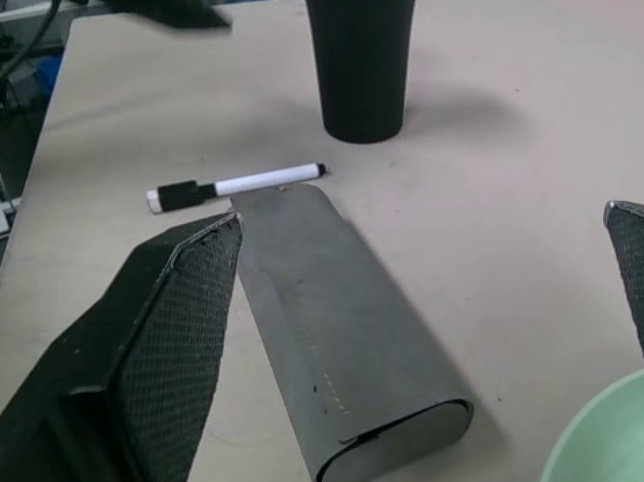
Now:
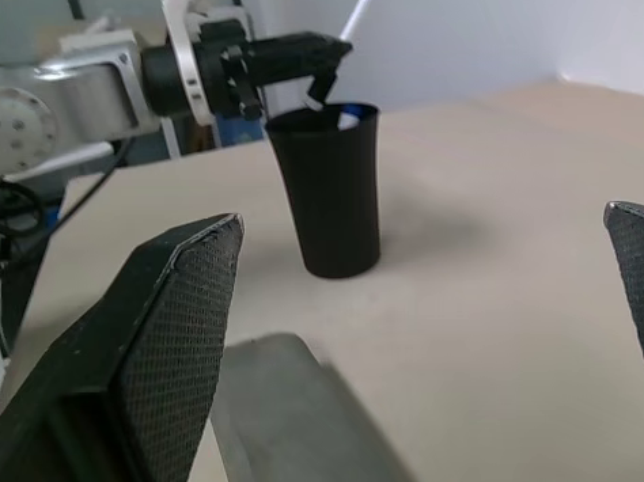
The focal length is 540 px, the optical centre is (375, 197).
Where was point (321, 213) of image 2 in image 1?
[348, 72]
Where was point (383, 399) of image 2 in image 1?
[404, 257]
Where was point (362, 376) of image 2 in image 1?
[383, 234]
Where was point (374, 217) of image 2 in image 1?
[401, 84]
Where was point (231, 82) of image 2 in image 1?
moved
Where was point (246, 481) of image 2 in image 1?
[270, 315]
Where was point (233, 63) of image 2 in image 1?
moved
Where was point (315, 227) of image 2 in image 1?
[341, 86]
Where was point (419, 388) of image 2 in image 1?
[440, 250]
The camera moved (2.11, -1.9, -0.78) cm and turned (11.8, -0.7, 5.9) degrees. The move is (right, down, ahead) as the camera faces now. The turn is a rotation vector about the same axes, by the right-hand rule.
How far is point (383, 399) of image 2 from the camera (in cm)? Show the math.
Same point in image 1: (404, 257)
Lens distortion: small
Without the rotation = (404, 257) rotated by (-11.8, 0.7, -5.9) degrees = (424, 370)
Shift in x = 424 - 383 = 41 px
Pixels from centre = 424 - 375 = 49 px
Depth = (focal length × move right - pixels from centre × move ahead) / shift = (540 × 2.11 - 49 × (-0.78)) / 41 = (1139.4 - (-38.22)) / 41 = 1177.62 / 41 = 28.7 cm
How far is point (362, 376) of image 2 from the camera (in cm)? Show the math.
Same point in image 1: (383, 234)
Lens distortion: small
Without the rotation = (383, 234) rotated by (-11.8, 0.7, -5.9) degrees = (400, 347)
Shift in x = 400 - 362 = 38 px
Pixels from centre = 400 - 375 = 25 px
Depth = (focal length × move right - pixels from centre × move ahead) / shift = (540 × 2.11 - 25 × (-0.78)) / 38 = (1139.4 - (-19.5)) / 38 = 1158.9 / 38 = 30.5 cm
